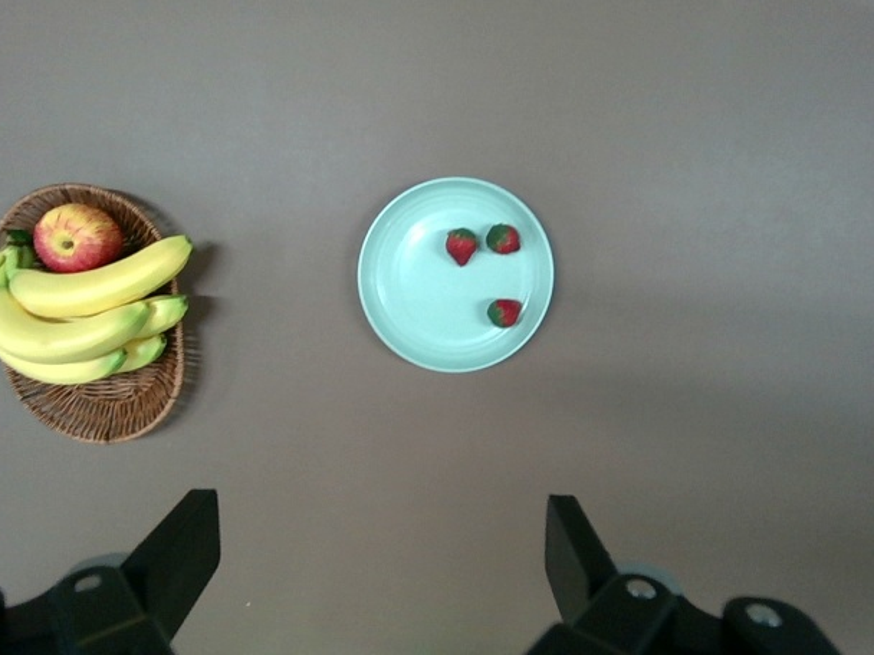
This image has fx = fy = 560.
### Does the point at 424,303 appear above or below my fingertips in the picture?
In the picture, the point at 424,303 is above the fingertips.

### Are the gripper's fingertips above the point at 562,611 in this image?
Yes.

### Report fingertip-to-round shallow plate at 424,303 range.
Estimated at 43.5 centimeters.

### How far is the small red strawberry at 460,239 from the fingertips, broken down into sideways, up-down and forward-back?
About 5.2 centimeters to the right, 10.4 centimeters up and 40.3 centimeters forward.

